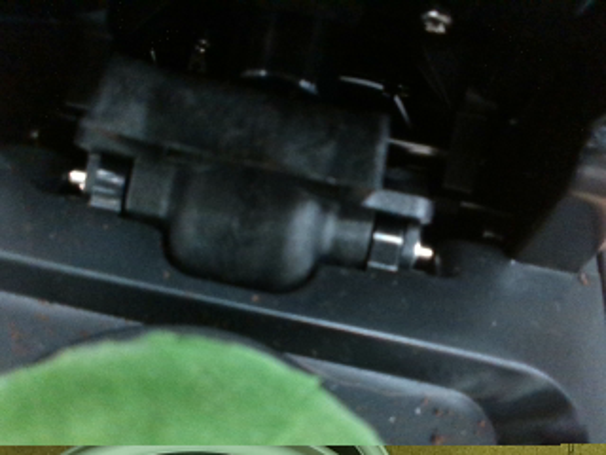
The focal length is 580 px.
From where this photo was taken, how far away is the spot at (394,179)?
9.3 centimeters

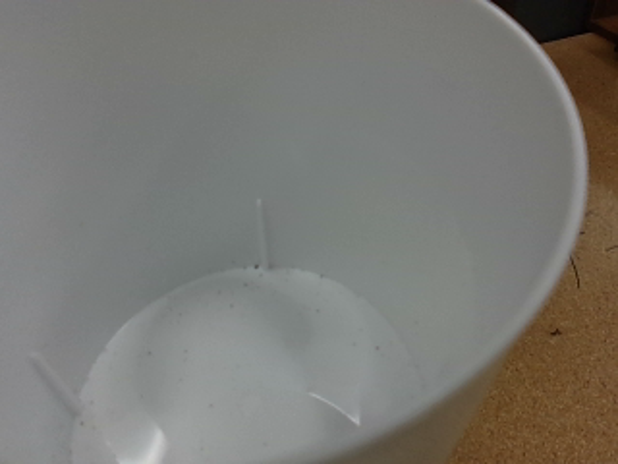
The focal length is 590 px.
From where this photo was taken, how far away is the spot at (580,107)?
65.5 centimeters

